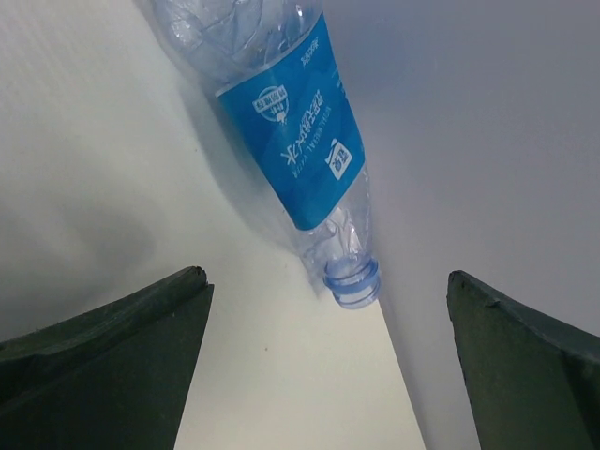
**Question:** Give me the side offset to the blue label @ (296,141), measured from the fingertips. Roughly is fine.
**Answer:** Left: 11 mm.

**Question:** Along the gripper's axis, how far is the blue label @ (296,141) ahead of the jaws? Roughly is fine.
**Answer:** 38 mm.

